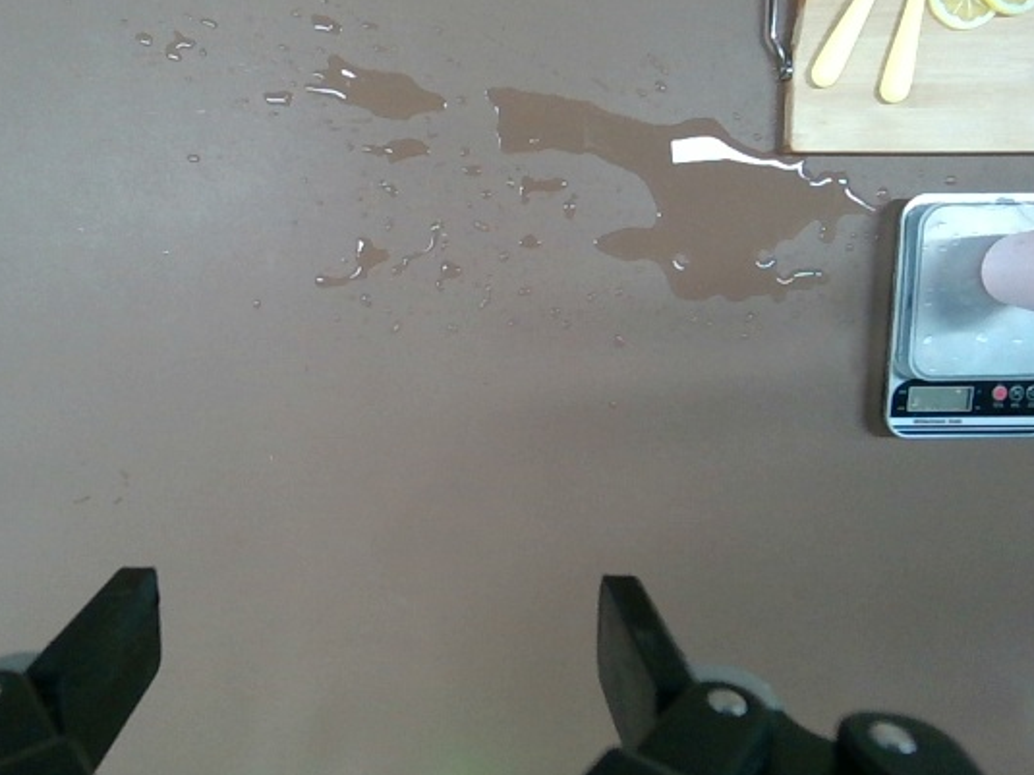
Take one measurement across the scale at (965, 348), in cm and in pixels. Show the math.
Real size ~ 20.1 cm
Opposite edges: (962, 194), (962, 435)
Size in the image = 435 - 194 = 241 px
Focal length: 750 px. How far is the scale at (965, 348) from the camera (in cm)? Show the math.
Depth = focal length * real size / size in the image = 750 * 20.1 / 241 = 62.6 cm
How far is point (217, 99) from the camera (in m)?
0.60
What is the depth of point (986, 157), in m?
0.62
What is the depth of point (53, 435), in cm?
64.1
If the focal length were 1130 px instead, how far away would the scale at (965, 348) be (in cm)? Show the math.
Depth = focal length * real size / size in the image = 1130 * 20.1 / 241 = 94.2 cm
